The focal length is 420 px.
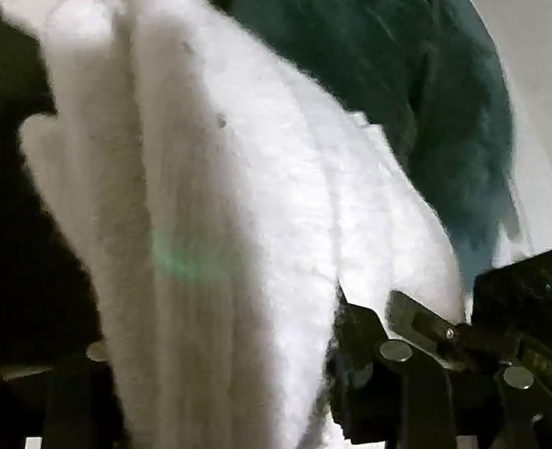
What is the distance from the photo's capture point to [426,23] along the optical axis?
27.16 inches

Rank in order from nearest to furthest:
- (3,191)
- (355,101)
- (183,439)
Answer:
(183,439), (3,191), (355,101)

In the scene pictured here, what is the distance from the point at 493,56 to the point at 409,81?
303 mm

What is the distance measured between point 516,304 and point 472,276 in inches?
26.99

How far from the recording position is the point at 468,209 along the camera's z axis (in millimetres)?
760

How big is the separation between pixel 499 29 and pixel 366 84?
0.86 metres

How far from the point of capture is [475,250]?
2.660 feet

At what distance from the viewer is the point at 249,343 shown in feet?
0.28

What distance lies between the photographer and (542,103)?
3.238 ft

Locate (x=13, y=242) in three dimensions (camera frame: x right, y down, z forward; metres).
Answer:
(-0.163, 0.016, 0.226)

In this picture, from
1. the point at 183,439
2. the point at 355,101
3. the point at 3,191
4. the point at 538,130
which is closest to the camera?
the point at 183,439

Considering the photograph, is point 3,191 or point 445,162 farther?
point 445,162

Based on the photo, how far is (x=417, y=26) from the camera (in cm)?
67.1

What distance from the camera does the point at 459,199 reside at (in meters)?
0.75

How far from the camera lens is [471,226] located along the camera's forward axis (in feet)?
2.55

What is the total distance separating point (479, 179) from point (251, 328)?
31.04 inches

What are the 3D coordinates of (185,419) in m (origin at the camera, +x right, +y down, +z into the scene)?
(-0.019, 0.044, 0.084)

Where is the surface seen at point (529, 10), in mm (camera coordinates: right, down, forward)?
(843, -649, 1042)

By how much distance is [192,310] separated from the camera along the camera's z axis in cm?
8.9

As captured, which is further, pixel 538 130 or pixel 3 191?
pixel 538 130

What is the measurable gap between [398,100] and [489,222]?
1.163ft

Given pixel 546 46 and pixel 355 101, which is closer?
pixel 355 101

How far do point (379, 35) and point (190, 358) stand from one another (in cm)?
64.5
